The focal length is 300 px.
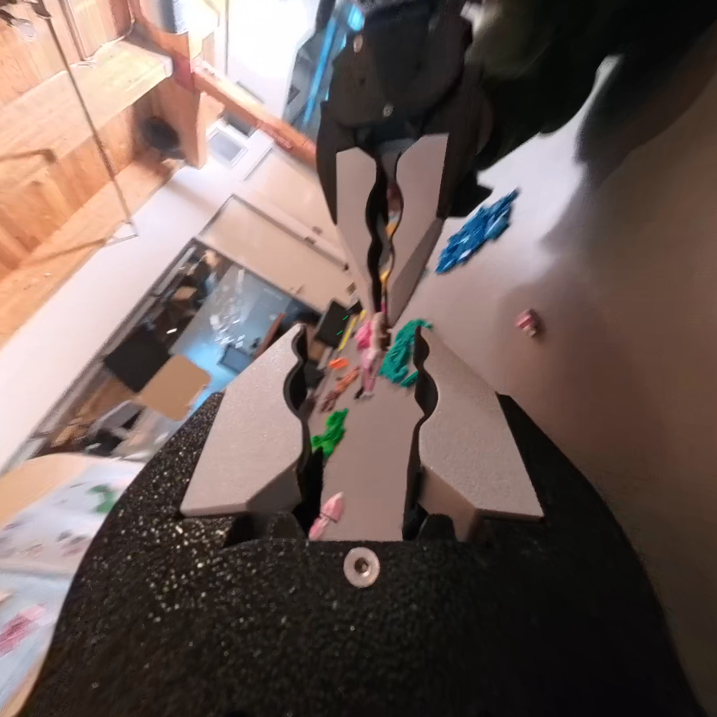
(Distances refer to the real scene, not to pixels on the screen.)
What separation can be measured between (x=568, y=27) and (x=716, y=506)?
24.8cm

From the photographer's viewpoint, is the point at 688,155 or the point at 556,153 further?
the point at 556,153

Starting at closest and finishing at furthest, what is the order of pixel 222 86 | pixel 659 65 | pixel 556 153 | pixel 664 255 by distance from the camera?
pixel 664 255, pixel 659 65, pixel 556 153, pixel 222 86

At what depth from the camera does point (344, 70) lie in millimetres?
164

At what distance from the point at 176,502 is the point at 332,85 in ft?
0.693

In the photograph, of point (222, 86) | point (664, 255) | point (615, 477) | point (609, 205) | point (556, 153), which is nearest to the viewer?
point (615, 477)

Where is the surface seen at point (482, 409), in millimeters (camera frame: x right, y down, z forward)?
(36, 15, 87)

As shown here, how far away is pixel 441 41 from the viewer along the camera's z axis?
0.147m

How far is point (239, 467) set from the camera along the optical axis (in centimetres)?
7.0

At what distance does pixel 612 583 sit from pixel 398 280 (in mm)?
142

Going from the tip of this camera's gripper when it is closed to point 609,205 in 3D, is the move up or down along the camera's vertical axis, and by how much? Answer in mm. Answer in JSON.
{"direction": "up", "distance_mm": 69}

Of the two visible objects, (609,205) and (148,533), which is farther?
(609,205)

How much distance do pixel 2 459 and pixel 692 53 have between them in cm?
453.5

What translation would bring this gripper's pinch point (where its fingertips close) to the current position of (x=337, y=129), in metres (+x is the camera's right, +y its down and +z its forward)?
(-0.012, -0.116, 0.020)

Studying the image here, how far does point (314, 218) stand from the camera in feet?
16.142

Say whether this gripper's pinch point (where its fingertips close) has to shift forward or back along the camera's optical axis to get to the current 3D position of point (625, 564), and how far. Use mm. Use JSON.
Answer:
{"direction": "back", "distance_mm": 98}

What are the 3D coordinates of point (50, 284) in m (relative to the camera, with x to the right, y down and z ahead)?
(-3.261, -0.781, 3.186)

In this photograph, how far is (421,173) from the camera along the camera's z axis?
15.7 centimetres

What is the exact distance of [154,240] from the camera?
379.8cm

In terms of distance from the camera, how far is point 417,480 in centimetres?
7.4

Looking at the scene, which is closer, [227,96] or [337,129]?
[337,129]

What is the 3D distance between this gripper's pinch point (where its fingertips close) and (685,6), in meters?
0.281

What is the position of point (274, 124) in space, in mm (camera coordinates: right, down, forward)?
(-933, -2609, 3349)

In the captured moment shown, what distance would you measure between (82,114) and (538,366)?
4034 millimetres

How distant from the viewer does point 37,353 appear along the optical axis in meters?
3.079

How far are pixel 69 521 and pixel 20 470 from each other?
16.8 cm

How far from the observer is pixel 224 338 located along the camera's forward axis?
396.9 cm
